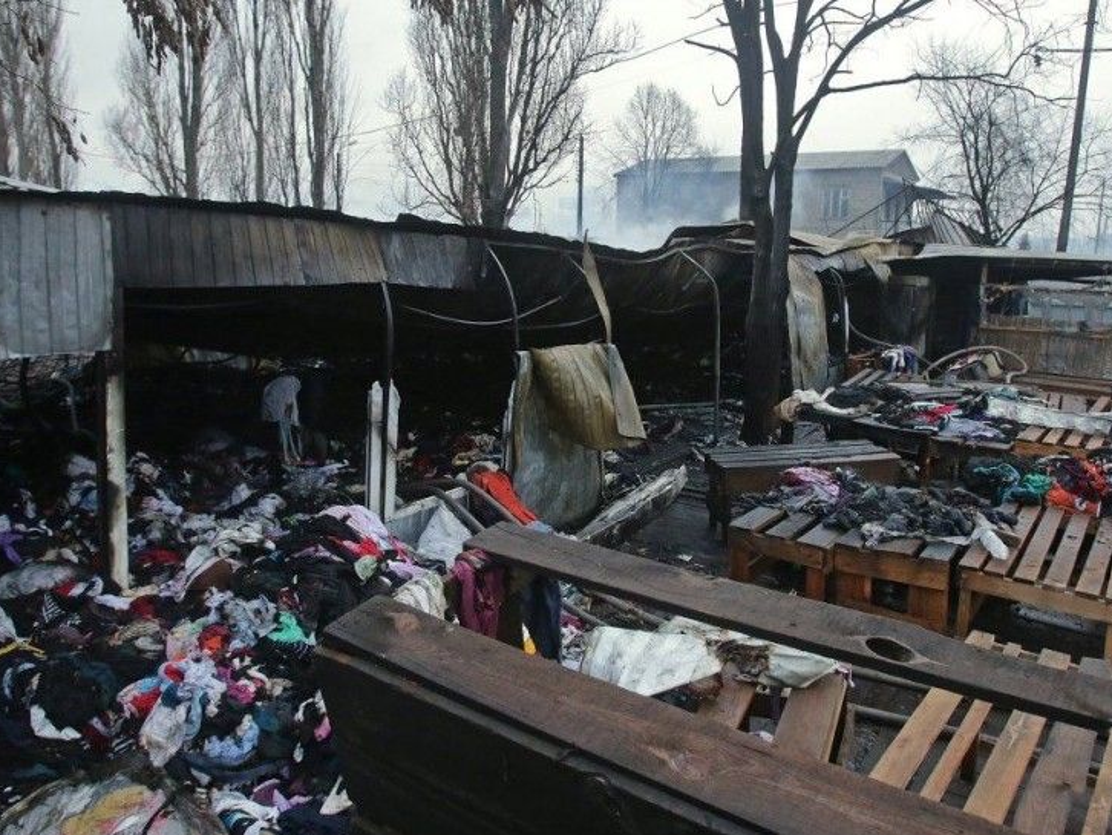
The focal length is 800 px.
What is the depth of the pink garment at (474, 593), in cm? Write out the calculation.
Edges: (478, 548), (478, 633)
Physical span ≈ 23.8 cm
Span in pixels = 633 - 548 = 85 px
Depth = focal length * physical span / span in pixels = 800 * 23.8 / 85 = 224.0 cm
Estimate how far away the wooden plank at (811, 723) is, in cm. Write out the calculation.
Edges: (836, 674), (816, 760)
Physical span ≈ 20.0 cm
Span in pixels = sqrt((836 - 816)^2 + (760 - 674)^2) = 88 px
Depth = focal length * physical span / span in pixels = 800 * 20.0 / 88 = 181.8 cm
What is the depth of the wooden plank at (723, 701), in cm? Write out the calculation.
Edges: (738, 680), (718, 723)
Physical span ≈ 12.9 cm
Span in pixels = sqrt((738 - 718)^2 + (723 - 680)^2) = 47 px
Depth = focal length * physical span / span in pixels = 800 * 12.9 / 47 = 219.6 cm
